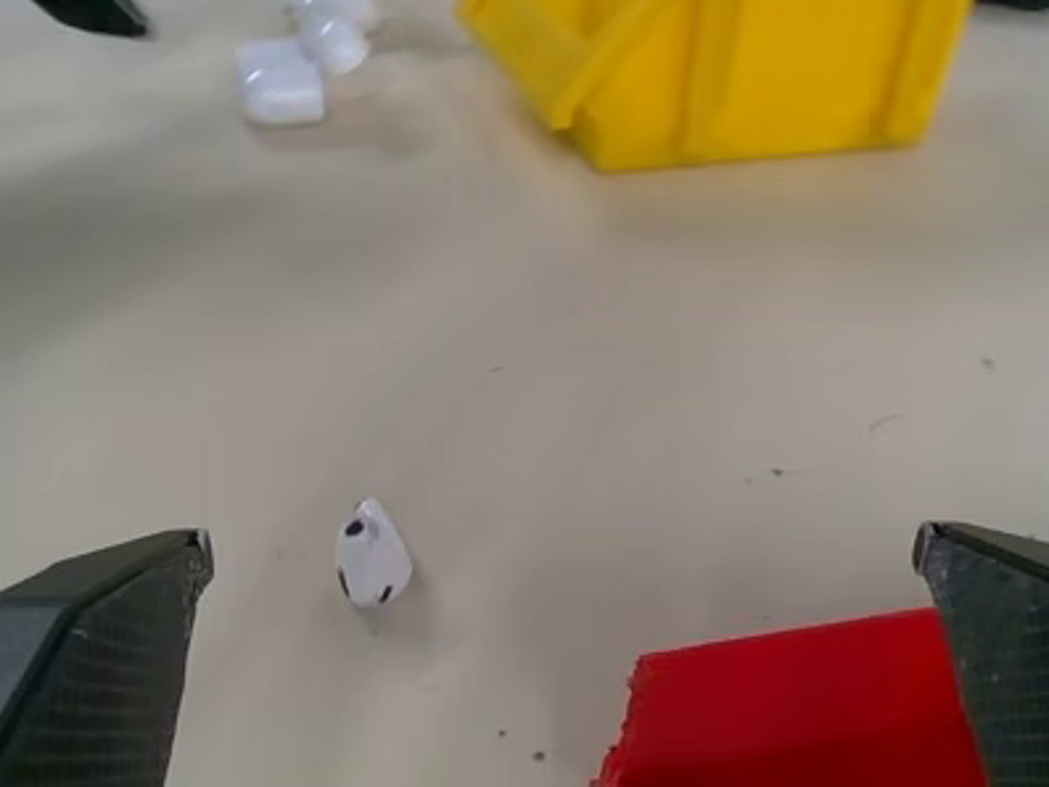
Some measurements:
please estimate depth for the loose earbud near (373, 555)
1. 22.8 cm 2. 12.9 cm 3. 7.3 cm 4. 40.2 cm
1

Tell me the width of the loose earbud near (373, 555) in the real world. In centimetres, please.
1.6 cm

